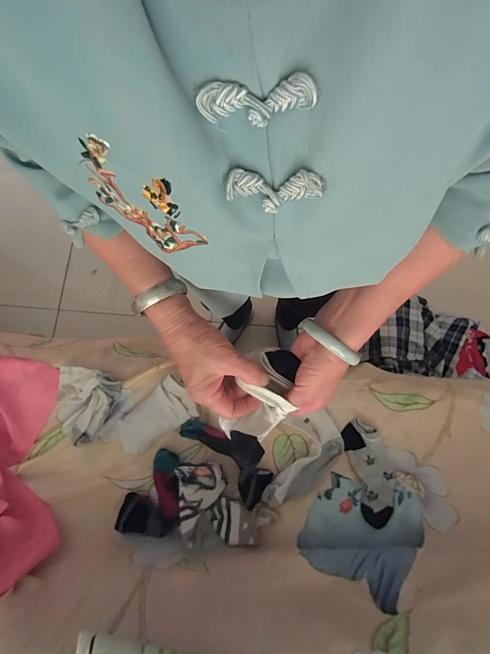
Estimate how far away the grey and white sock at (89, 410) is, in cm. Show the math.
Edge pixels: (77, 366), (77, 445)
True span ≈ 15.4 cm
Span in the image = 445 − 366 = 79 px
Focal length ≈ 340 px
Distance = focal length × true span ÷ span in the image = 340 × 15.4 ÷ 79 = 66.3 cm
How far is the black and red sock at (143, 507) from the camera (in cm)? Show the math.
Edge pixels: (167, 449), (130, 535)
True span ≈ 17.6 cm
Span in the image = √((167 − 130)² + (535 − 449)²) = 94 px
Distance = focal length × true span ÷ span in the image = 340 × 17.6 ÷ 94 = 63.7 cm
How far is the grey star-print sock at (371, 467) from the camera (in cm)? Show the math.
Edge pixels: (356, 419), (386, 525)
True span ≈ 20.6 cm
Span in the image = √((386 − 356)² + (525 − 419)²) = 110 px
Distance = focal length × true span ÷ span in the image = 340 × 20.6 ÷ 110 = 63.7 cm
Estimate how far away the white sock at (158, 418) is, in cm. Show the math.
Edge pixels: (118, 435), (187, 392)
True span ≈ 15.9 cm
Span in the image = √((187 − 118)² + (435 − 392)²) = 81 px
Distance = focal length × true span ÷ span in the image = 340 × 15.9 ÷ 81 = 66.7 cm
